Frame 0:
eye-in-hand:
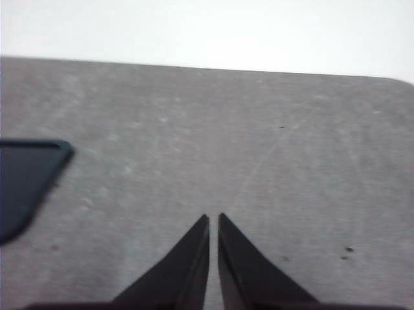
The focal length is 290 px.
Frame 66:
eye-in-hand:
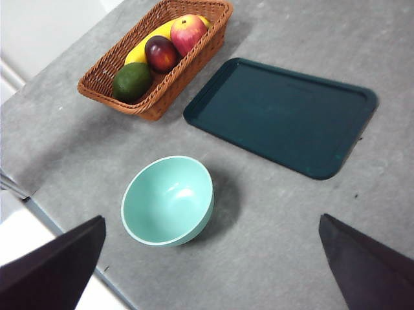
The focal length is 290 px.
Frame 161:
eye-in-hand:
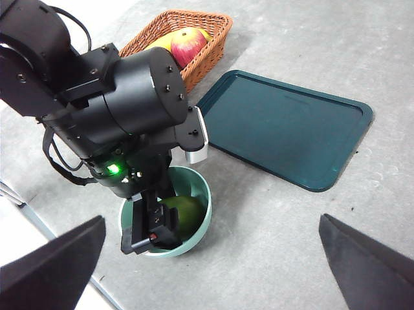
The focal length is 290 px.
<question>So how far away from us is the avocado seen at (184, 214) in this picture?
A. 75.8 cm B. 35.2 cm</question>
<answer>B</answer>
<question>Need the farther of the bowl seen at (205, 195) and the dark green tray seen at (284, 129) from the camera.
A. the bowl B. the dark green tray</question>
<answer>B</answer>
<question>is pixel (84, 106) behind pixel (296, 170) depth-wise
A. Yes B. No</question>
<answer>B</answer>
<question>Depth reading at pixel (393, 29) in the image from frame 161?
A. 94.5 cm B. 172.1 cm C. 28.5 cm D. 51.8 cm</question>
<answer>D</answer>
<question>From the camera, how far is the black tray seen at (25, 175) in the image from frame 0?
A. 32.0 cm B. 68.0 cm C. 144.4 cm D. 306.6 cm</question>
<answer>A</answer>
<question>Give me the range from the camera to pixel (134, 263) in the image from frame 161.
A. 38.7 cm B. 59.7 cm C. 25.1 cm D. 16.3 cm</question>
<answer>A</answer>
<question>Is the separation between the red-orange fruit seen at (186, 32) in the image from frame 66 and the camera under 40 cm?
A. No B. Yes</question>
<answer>A</answer>
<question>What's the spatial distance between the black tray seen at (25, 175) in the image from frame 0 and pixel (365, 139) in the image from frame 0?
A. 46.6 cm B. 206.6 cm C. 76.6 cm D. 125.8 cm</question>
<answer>A</answer>
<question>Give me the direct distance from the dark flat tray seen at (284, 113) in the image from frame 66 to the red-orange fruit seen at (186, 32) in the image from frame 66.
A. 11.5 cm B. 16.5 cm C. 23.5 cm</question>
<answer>C</answer>
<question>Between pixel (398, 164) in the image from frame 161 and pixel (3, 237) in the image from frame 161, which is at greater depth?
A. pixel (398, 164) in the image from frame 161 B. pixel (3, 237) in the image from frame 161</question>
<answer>B</answer>
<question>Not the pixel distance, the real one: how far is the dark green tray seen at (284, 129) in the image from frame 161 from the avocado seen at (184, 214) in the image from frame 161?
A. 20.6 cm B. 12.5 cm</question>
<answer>A</answer>
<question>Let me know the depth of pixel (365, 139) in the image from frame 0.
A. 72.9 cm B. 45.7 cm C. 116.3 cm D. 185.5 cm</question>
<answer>B</answer>
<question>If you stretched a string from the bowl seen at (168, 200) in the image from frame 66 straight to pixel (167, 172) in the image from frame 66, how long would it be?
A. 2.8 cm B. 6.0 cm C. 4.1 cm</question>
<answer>C</answer>
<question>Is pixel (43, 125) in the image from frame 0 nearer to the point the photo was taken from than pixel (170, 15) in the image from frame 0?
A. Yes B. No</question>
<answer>A</answer>
